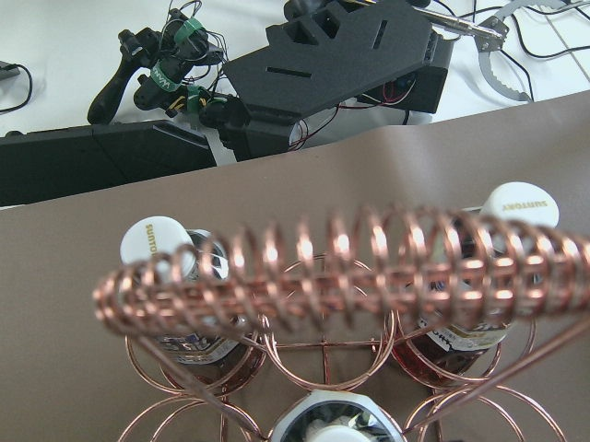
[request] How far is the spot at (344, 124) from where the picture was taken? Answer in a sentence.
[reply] From where the picture was taken, the spot at (344, 124) is about 59.4 cm away.
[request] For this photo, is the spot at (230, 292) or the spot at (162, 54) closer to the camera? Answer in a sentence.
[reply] Between the spot at (230, 292) and the spot at (162, 54), the one more in the foreground is the spot at (230, 292).
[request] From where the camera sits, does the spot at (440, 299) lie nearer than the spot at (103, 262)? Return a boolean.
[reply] True
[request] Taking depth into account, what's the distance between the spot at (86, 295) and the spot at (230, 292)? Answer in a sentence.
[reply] The distance separating the spot at (86, 295) and the spot at (230, 292) is roughly 34.9 cm.
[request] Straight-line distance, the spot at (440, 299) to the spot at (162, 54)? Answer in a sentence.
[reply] Taking depth into account, the spot at (440, 299) and the spot at (162, 54) are 52.4 cm apart.
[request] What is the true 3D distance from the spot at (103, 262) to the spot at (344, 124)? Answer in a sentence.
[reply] As the crow flies, the spot at (103, 262) to the spot at (344, 124) is 35.5 cm.
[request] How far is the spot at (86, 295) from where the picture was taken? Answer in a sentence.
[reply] The estimated depth of the spot at (86, 295) from the camera is 41.0 cm.
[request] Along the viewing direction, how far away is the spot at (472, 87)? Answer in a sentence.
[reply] Measured from the camera, the spot at (472, 87) is 62.8 cm away.
